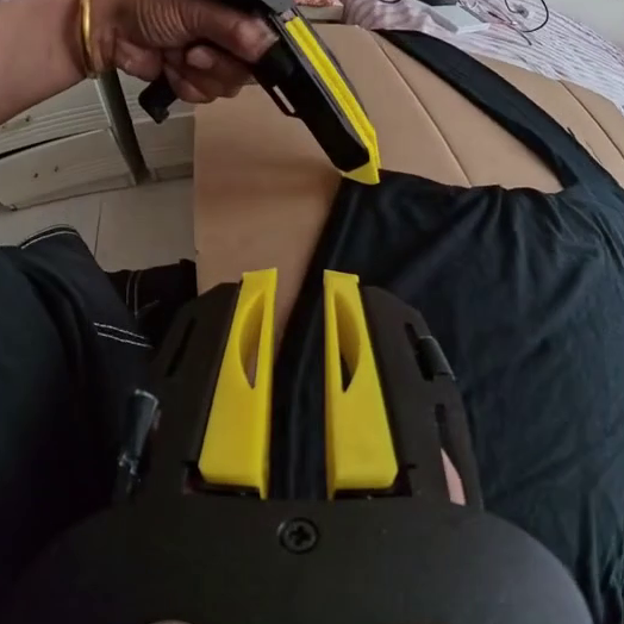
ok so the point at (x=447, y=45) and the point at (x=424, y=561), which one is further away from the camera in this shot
The point at (x=447, y=45) is deeper.
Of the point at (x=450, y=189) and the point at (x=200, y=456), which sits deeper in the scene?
The point at (x=450, y=189) sits farther back.
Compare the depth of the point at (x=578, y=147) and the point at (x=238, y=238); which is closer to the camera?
The point at (x=238, y=238).
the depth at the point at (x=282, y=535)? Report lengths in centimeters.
Estimated at 4.9 cm.
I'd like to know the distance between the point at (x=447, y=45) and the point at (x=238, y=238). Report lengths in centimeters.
Looks like 56.2 cm.
